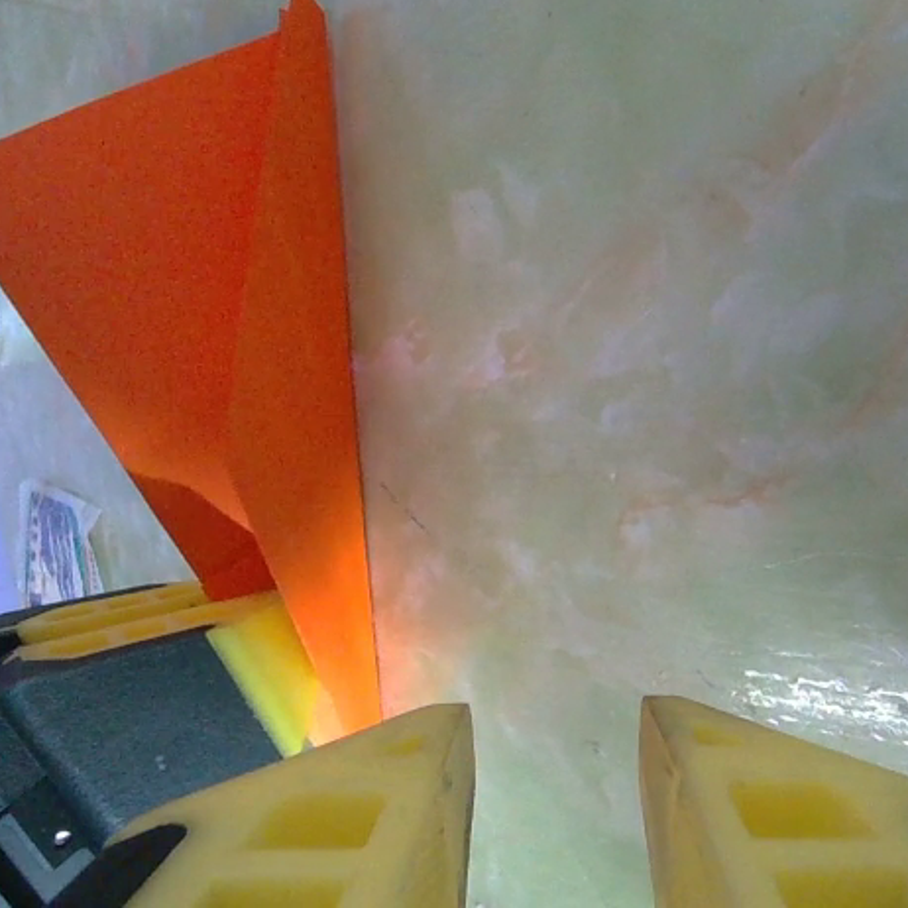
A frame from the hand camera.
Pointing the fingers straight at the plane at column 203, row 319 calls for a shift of 87 millimetres left and 19 millimetres up.
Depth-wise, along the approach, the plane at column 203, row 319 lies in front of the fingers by 117 millimetres.
